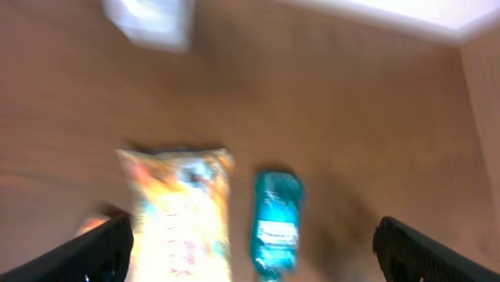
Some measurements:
Operator: Estimate the distance that separates the teal bottle at (278, 185) and the white label at (278, 233). [meters] Answer in JSON.
Robot: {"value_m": 0.070}
Operator: Let me know whether the white label at (278, 233) exceeds 0.06 m in width. Answer in JSON.
Robot: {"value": false}
Operator: What is the depth value of the white label at (278, 233)? [meters] Answer in JSON.
Robot: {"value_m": 0.367}
